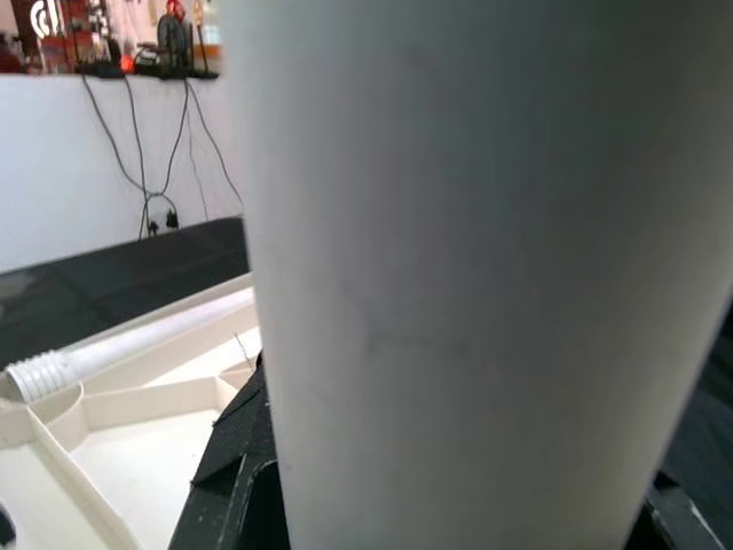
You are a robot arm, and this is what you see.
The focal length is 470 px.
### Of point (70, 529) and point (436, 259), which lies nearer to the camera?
point (436, 259)

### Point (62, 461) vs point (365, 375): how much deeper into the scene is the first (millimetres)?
~240 millimeters

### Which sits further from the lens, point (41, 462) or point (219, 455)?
point (41, 462)

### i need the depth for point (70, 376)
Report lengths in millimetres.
~339 millimeters

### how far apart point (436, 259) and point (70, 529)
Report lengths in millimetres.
~315 millimeters

